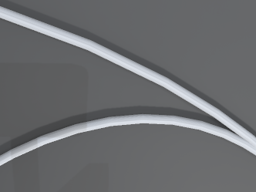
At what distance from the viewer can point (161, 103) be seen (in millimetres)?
260

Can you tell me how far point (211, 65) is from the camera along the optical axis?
0.25 meters

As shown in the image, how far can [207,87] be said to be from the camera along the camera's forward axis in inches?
10.07

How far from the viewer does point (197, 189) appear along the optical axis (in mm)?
294

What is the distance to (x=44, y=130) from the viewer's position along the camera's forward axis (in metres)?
0.27

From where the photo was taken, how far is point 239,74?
25.2cm

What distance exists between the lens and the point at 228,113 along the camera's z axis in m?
0.27
